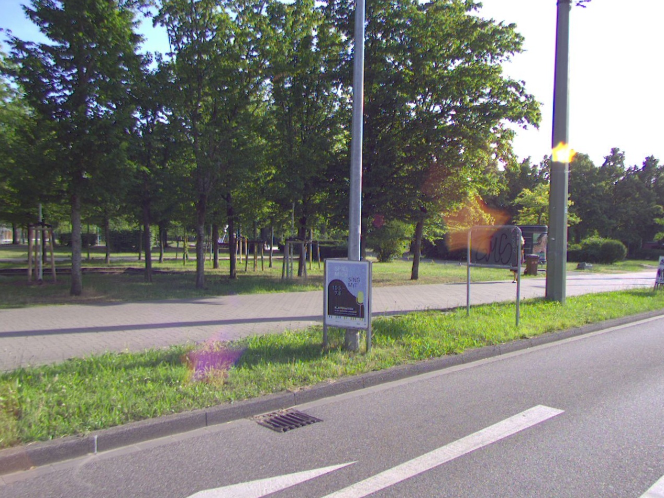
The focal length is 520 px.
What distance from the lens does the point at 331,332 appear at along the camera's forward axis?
7566 millimetres

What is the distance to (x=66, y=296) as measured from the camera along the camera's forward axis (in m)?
10.5

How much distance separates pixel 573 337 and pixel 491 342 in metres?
2.21

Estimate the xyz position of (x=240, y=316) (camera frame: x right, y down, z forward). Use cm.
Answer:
(-156, 110, 877)

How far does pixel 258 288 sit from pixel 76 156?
5.10 metres

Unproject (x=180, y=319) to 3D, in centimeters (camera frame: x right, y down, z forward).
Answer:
(-240, 108, 808)

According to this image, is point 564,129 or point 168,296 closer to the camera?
point 168,296

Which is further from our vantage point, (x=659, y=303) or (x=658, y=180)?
(x=658, y=180)

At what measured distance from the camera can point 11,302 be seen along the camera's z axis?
9.17 m

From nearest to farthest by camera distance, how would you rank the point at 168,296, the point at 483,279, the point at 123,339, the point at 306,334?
the point at 123,339, the point at 306,334, the point at 168,296, the point at 483,279

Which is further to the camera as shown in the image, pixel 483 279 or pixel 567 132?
pixel 483 279

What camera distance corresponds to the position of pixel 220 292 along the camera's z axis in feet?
39.2

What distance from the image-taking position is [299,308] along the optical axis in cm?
993

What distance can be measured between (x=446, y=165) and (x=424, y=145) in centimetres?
97

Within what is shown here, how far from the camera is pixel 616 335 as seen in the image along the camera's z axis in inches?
378

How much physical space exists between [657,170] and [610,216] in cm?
1237

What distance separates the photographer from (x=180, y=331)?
731 cm

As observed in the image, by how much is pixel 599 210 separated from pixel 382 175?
53999 mm

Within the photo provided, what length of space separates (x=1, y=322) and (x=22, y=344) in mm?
1639

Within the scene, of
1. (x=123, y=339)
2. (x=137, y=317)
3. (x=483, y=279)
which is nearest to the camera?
(x=123, y=339)

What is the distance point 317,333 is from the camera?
7.50m

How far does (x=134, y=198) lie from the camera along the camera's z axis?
1504cm

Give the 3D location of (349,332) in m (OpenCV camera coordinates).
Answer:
(0.23, 1.07, 6.90)
